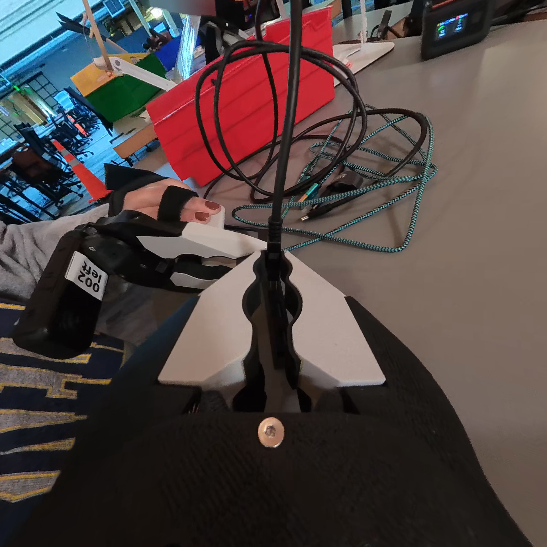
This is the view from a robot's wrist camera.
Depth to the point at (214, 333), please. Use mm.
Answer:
79 mm
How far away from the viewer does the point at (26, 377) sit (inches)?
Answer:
7.7 in
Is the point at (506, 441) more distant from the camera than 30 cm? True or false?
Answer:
false
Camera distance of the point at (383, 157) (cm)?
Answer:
23.9 cm
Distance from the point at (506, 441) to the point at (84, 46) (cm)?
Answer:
726.8 cm
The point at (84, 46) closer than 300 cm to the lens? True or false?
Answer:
false
